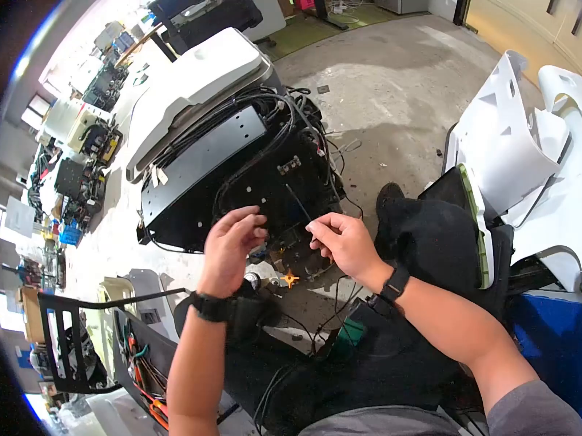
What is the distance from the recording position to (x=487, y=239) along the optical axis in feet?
1.320

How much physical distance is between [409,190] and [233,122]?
0.723 meters

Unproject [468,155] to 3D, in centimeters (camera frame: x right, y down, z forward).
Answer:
(55.5, -21.6, 53.3)

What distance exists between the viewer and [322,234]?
30.7cm

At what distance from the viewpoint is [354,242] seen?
0.285m

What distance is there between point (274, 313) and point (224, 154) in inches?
26.22

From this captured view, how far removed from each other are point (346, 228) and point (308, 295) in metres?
0.571

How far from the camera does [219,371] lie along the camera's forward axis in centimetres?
26.6

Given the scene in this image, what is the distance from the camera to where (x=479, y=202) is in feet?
1.413

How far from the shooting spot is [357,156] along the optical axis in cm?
91.6

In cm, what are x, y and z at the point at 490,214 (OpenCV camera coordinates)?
(57.9, -1.8, 46.5)

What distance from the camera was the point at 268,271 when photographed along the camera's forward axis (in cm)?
89.7

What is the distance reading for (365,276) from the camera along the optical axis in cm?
27.8

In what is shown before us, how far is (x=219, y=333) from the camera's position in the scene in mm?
275

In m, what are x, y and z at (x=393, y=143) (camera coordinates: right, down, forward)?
(0.434, -0.335, 0.872)
